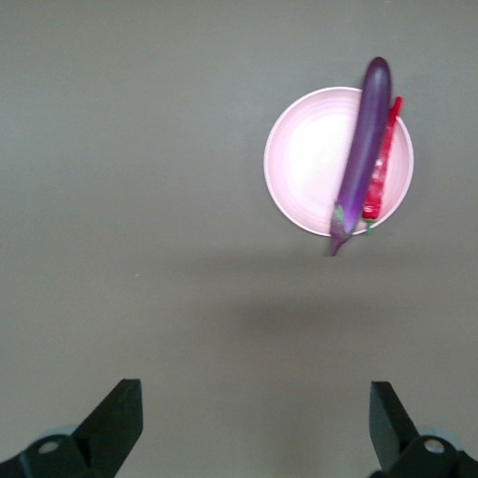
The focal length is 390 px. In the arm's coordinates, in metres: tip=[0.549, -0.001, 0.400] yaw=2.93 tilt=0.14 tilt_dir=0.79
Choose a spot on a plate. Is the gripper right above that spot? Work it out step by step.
Plate: pixel (309, 141)
Spot straight below the gripper: (296, 229)
Gap right in the image ≈ 0.020 m
Gap up in the image ≈ 0.122 m
Image right, in the arm's axes = (cos(yaw), sin(yaw)) = (cos(2.93), sin(2.93)) = (-0.978, 0.210)
Image up, in the arm's axes = (-sin(yaw), cos(yaw)) = (-0.210, -0.978)
Move = gap right · image right + gap up · image up = 0.020 · (-0.978, 0.210) + 0.122 · (-0.210, -0.978) = (-0.045, -0.115) m
Goal = tip + move = (0.549, -0.001) + (-0.045, -0.115) = (0.504, -0.116) m
Distance to move = √((-0.045)² + (-0.115)²) = 0.123 m
Lined up (within 0.02 m)? 0.123 ≥ 0.02, so no
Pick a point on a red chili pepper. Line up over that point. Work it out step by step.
Red chili pepper: pixel (376, 186)
Spot straight below the gripper: (296, 229)
Gap right in the image ≈ 0.110 m
Gap up in the image ≈ 0.061 m
Image right, in the arm's axes = (cos(yaw), sin(yaw)) = (cos(2.93), sin(2.93)) = (-0.978, 0.210)
Image up, in the arm's axes = (-sin(yaw), cos(yaw)) = (-0.210, -0.978)
Move = gap right · image right + gap up · image up = 0.110 · (-0.978, 0.210) + 0.061 · (-0.210, -0.978) = (-0.120, -0.037) m
Goal = tip + move = (0.549, -0.001) + (-0.120, -0.037) = (0.429, -0.038) m
Distance to move = √((-0.120)² + (-0.037)²) = 0.126 m
Already lined up (within 0.02 m)? 0.126 ≥ 0.02, so no
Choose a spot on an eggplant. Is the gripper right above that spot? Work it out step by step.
Eggplant: pixel (372, 115)
Spot straight below the gripper: (296, 229)
Gap right in the image ≈ 0.098 m
Gap up in the image ≈ 0.151 m
Image right, in the arm's axes = (cos(yaw), sin(yaw)) = (cos(2.93), sin(2.93)) = (-0.978, 0.210)
Image up, in the arm's axes = (-sin(yaw), cos(yaw)) = (-0.210, -0.978)
Move = gap right · image right + gap up · image up = 0.098 · (-0.978, 0.210) + 0.151 · (-0.210, -0.978) = (-0.128, -0.127) m
Goal = tip + move = (0.549, -0.001) + (-0.128, -0.127) = (0.421, -0.128) m
Distance to move = √((-0.128)² + (-0.127)²) = 0.180 m
Lined up (within 0.02 m)? 0.180 ≥ 0.02, so no
